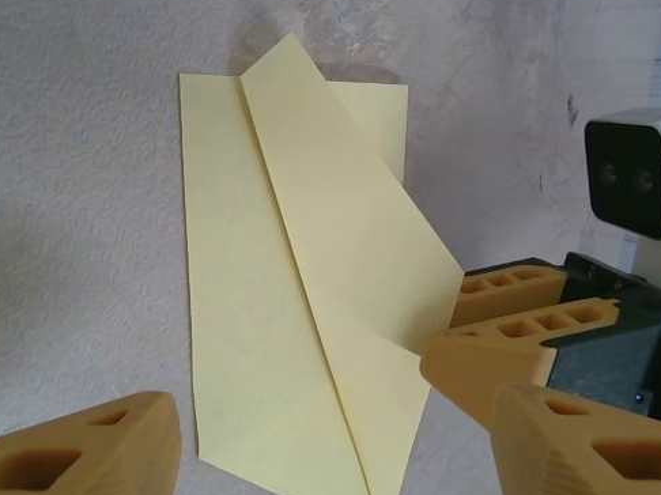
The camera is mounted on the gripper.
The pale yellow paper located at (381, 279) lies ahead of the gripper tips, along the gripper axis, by 3 inches.
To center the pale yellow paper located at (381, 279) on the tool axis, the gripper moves 1 inch to the right and 1 inch down.
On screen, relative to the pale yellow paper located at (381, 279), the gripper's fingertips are lower.
